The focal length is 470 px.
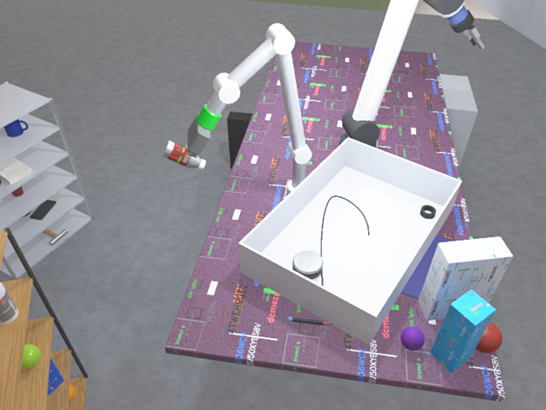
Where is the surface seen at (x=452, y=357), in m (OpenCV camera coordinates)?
(0.412, 0.350, 1.069)

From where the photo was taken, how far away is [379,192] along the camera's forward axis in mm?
1572

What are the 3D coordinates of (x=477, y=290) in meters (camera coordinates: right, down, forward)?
(0.502, 0.211, 1.140)

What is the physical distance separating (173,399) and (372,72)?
4.942 feet

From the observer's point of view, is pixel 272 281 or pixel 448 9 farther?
pixel 448 9

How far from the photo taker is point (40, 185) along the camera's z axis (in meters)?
2.49

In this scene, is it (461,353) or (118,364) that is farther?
(118,364)

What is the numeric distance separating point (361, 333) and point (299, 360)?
164mm

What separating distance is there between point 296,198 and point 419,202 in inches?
16.77

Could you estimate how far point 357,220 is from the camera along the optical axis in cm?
147.1

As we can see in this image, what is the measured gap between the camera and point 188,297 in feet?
4.14

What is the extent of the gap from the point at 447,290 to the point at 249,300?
50.3cm

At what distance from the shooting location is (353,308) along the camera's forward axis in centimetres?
110.5

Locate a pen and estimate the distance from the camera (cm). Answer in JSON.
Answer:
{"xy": [308, 321], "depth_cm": 119.2}

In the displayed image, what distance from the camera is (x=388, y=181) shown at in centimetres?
159.9

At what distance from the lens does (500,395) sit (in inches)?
41.58

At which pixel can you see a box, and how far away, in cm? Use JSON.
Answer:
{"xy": [463, 273], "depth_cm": 108.4}

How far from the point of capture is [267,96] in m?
2.04

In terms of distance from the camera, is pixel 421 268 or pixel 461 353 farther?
pixel 421 268
